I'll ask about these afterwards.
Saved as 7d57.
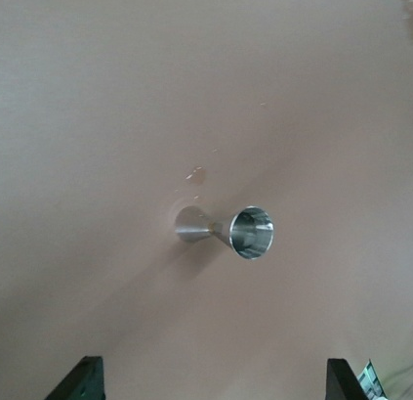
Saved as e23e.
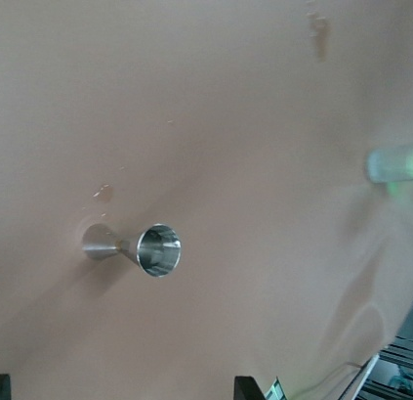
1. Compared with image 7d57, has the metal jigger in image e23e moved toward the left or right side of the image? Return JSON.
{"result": "left"}
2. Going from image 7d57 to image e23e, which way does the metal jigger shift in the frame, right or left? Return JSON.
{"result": "left"}
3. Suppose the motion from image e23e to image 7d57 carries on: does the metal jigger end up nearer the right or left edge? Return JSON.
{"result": "right"}
